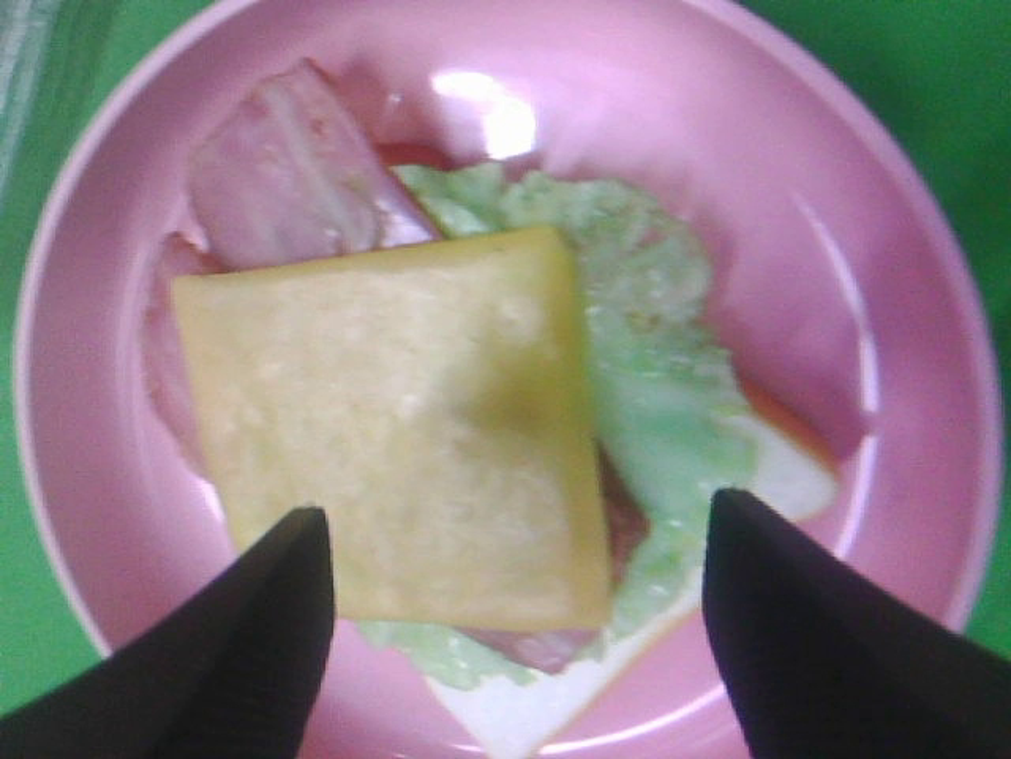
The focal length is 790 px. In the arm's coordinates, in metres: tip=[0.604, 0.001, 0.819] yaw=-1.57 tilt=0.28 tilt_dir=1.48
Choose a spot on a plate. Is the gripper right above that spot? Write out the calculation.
Plate: pixel (844, 307)
Spot straight below the gripper: (556, 446)
Offset right in the image: about 0.052 m
Offset up in the image: about 0.026 m
Image right, in the arm's axes = (cos(yaw), sin(yaw)) = (cos(-1.57), sin(-1.57)) = (0.001, -1.000)
Image up, in the arm's axes = (-sin(yaw), cos(yaw)) = (1.000, 0.001)
Move = offset right * image right + offset up * image up = 0.052 * (0.001, -1.000) + 0.026 * (1.000, 0.001) = (0.026, -0.052) m
New position = tip + move = (0.604, 0.001) + (0.026, -0.052) = (0.630, -0.051) m
Distance to move = sqrt(0.026^2 + (-0.052)^2) = 0.058 m
Lined up (within 0.02 m)? 0.058 >= 0.02, so no
